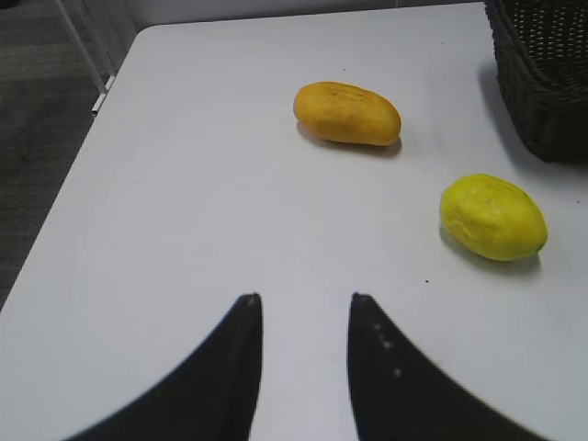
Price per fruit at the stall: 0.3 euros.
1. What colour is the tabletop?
White
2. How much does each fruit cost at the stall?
0.3 euros
3. the yellow-green lemon at pixel 493,217 further than 490 millimetres from cam
(yes/no)
no
4. Camera distance of the yellow mango at pixel 347,114 (millimetres)? A rough figure will do. Say it as you would aloud.
four hundred sixteen millimetres
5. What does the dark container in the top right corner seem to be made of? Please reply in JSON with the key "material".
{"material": "plastic"}
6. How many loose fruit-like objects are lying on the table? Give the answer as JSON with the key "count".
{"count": 2}
